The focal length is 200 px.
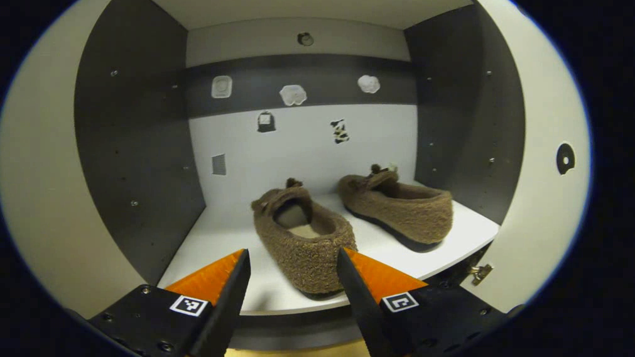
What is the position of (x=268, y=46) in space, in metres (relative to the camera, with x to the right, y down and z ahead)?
(-0.083, -0.274, 0.287)

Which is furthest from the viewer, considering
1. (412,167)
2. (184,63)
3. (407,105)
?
(412,167)

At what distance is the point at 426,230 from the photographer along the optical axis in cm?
20.6

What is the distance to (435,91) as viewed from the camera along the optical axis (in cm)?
32.7

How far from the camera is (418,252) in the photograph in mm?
221

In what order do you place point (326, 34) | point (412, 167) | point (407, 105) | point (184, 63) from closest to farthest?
point (184, 63) < point (326, 34) < point (407, 105) < point (412, 167)

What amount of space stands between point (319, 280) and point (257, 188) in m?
0.276

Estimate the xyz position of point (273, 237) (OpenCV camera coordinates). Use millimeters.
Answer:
(-44, 70, 198)

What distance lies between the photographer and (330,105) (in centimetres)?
35.9

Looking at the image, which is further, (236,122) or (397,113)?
(397,113)

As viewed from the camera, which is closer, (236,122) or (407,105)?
(236,122)

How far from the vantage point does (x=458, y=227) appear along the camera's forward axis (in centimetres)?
25.1

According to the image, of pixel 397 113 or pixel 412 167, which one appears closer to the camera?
pixel 397 113

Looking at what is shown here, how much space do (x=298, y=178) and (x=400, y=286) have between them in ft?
1.087

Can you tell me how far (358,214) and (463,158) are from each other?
232 millimetres

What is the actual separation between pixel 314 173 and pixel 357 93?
0.665 feet

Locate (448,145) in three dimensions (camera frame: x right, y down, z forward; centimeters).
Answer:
(26.5, -6.7, 33.6)

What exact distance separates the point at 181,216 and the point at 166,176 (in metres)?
0.079

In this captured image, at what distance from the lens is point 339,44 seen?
12.33 inches

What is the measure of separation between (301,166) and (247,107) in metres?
0.166

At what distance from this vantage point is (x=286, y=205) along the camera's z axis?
275 millimetres

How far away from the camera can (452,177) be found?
33.9 cm

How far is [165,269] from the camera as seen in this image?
180mm
